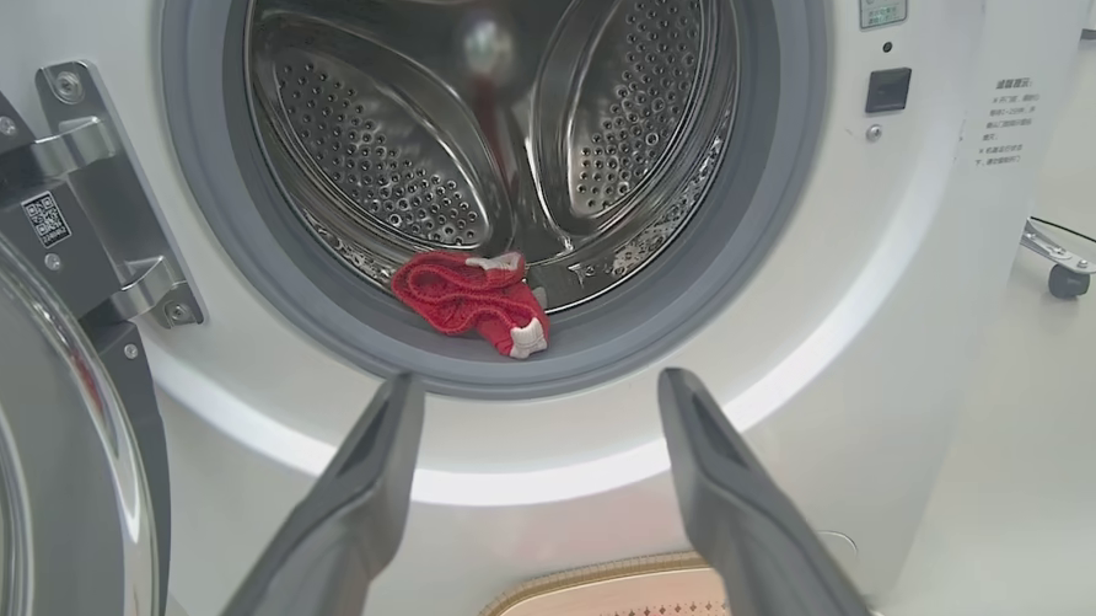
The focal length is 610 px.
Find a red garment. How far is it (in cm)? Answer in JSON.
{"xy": [467, 292], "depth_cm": 39.4}
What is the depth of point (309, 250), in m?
0.339
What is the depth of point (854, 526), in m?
0.432
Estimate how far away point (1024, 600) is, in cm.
50.0
